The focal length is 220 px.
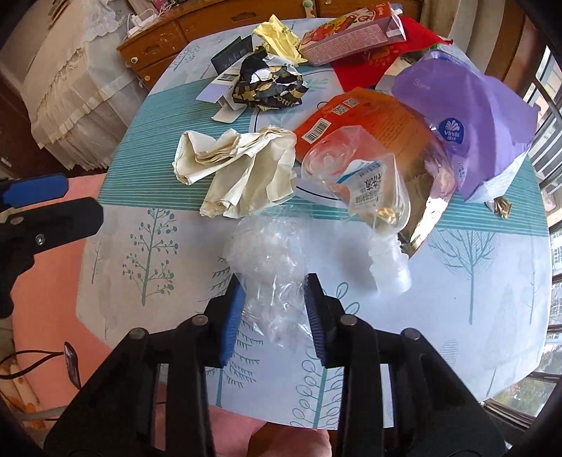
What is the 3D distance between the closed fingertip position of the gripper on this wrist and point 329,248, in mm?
60

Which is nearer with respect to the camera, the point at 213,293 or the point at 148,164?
the point at 213,293

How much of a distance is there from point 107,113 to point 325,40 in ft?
4.078

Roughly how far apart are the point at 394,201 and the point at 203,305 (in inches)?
6.73

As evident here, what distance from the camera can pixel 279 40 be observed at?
0.208m

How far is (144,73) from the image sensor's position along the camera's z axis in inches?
28.26

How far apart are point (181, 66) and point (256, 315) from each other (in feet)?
1.578

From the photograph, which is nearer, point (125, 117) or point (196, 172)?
point (196, 172)

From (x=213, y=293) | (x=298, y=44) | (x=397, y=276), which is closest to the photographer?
(x=397, y=276)

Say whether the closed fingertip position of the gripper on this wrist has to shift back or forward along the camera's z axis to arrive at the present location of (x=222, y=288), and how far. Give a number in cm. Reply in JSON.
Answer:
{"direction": "forward", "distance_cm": 4.8}

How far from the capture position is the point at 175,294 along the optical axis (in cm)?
18.4

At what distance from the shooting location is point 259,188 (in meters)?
0.162

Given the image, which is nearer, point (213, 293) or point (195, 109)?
point (213, 293)

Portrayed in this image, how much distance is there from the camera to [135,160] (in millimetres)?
264

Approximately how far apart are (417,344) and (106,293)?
1.018ft

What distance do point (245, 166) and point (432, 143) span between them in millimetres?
168

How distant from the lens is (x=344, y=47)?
196mm

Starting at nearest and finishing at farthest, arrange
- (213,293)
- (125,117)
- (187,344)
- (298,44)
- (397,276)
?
(187,344) < (397,276) < (213,293) < (298,44) < (125,117)

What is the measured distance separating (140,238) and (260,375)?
19.1cm

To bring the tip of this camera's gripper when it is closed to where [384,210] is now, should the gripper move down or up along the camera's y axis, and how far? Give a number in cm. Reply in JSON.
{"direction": "up", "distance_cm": 4.3}

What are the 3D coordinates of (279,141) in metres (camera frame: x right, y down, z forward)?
(0.003, -0.063, 0.164)

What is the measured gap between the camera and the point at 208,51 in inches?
13.43

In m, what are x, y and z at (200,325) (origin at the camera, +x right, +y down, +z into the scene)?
(-0.030, 0.041, 0.075)

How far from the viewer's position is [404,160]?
0.155m

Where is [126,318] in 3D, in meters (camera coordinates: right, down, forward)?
(-0.170, 0.112, 0.186)

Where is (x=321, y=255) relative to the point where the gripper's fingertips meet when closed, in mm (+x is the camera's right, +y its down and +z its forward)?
(35, -9, 39)

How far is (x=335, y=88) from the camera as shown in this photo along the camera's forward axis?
226mm
